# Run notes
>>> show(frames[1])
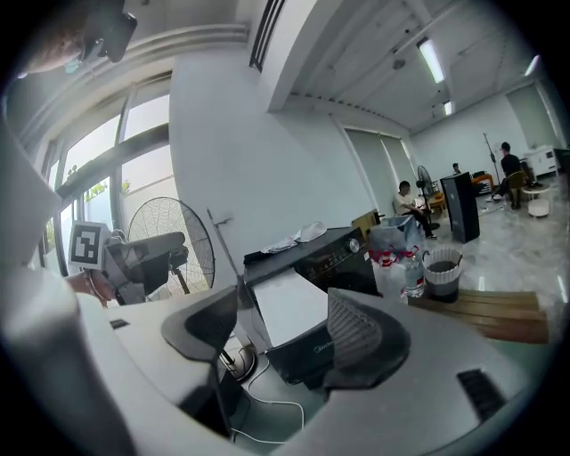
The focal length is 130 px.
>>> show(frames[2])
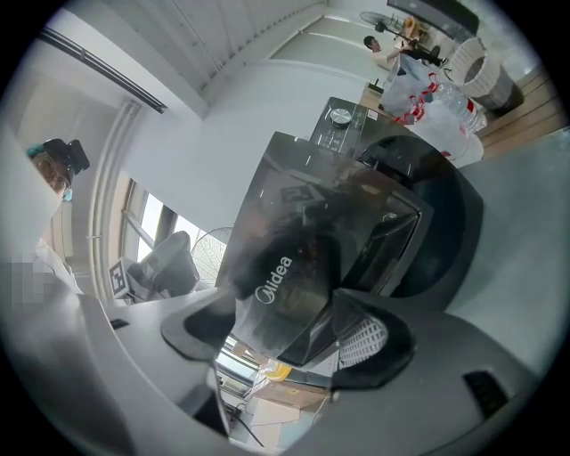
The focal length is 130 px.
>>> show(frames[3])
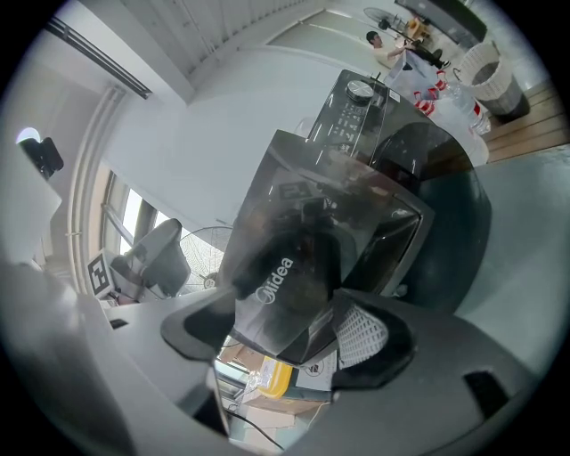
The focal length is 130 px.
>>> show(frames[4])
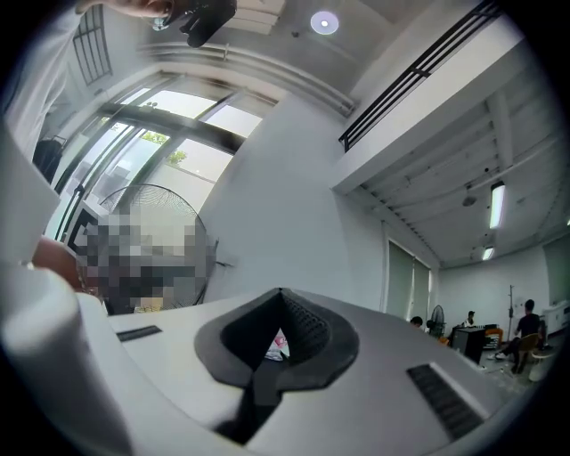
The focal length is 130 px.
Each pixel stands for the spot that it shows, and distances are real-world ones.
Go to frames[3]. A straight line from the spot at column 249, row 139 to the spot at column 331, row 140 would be 102.2 cm long.
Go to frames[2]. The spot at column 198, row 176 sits 129.1 cm from the camera.
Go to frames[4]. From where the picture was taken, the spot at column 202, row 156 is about 143.8 cm away.
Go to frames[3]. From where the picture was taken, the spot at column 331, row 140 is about 23.9 cm away.
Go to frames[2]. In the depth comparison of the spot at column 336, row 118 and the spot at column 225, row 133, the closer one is the spot at column 336, row 118.
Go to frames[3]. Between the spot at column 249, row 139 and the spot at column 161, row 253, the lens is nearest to the spot at column 161, row 253.
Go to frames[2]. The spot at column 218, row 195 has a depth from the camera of 125.6 cm.
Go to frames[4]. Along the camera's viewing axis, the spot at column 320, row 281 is 118.7 cm out.
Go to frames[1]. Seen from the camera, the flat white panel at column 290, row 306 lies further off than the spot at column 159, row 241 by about 17.7 cm.
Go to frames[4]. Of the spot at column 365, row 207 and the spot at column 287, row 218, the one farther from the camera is the spot at column 365, row 207.
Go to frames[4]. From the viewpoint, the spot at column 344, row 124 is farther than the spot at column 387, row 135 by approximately 168.0 cm.
